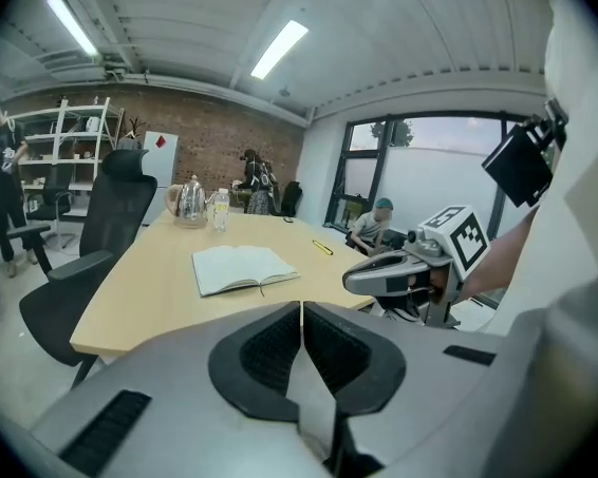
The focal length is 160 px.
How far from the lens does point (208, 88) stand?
1.921m

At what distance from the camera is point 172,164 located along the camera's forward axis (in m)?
1.984

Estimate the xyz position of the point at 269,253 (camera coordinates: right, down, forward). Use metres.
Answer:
(-0.107, 0.055, 0.585)

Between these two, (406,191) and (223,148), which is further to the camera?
(223,148)

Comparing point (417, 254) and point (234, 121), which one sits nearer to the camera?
point (417, 254)

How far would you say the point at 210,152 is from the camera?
2.683 metres

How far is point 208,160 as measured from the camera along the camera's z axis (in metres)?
2.727

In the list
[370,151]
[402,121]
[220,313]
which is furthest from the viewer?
[370,151]

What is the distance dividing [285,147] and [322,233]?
322.4 centimetres

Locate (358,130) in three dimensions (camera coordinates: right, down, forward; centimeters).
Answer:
(120.3, -216.0, 266.4)

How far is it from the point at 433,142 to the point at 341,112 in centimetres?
190.6

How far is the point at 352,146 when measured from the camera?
282.8 centimetres

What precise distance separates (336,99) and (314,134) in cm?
94.9

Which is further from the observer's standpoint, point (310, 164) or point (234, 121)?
point (310, 164)

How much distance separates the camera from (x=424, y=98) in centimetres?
135.0

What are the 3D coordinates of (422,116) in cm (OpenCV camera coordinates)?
(185.3, -179.2, 162.3)

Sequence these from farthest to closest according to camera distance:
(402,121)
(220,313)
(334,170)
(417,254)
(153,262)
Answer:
(334,170)
(402,121)
(153,262)
(220,313)
(417,254)

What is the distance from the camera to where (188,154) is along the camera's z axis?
248.0 centimetres

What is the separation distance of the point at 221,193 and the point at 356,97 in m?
3.119

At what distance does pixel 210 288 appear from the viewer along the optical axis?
0.342 m

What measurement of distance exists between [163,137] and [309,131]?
3.133 metres

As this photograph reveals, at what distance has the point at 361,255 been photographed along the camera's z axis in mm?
824

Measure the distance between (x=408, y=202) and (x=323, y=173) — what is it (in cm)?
174.4
